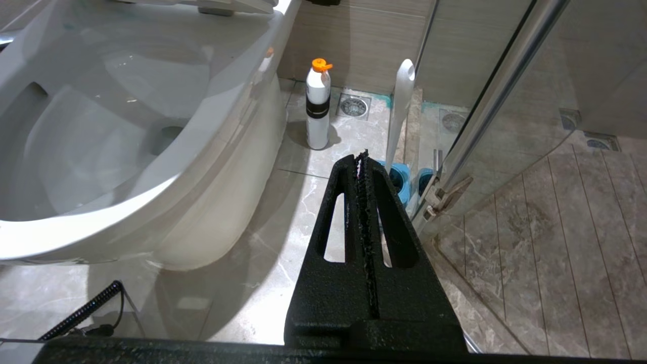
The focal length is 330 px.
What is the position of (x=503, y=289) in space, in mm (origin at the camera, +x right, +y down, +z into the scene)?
(385, 224, 674)

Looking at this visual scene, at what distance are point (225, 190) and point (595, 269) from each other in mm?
813

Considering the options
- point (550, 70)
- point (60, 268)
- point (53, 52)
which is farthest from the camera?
point (60, 268)

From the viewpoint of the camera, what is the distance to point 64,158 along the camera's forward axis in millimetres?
531

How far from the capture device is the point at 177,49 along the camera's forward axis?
583mm

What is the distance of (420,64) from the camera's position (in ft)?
2.835

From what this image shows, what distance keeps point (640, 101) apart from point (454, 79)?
1.672 feet

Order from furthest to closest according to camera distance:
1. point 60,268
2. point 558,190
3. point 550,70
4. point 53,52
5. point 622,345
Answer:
point 558,190 → point 60,268 → point 622,345 → point 53,52 → point 550,70

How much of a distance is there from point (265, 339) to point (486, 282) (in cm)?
46.9

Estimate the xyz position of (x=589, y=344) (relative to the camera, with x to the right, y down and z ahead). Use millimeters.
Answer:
(523, 313, 621)

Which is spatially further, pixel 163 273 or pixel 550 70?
pixel 163 273

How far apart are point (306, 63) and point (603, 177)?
2.917 feet

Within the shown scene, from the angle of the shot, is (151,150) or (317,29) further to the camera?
(317,29)

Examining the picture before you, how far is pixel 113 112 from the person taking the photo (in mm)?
607

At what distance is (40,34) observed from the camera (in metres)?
0.530

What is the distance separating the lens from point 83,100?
1.872 ft

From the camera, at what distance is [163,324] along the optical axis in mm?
651

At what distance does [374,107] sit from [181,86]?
580 millimetres

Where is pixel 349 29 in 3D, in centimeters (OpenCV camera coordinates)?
(8.1, -41.5, 88.6)

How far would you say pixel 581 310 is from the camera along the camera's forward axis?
0.656 meters

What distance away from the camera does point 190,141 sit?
1.367 ft

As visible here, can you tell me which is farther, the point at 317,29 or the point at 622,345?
the point at 317,29

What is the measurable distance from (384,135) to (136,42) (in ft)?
2.094
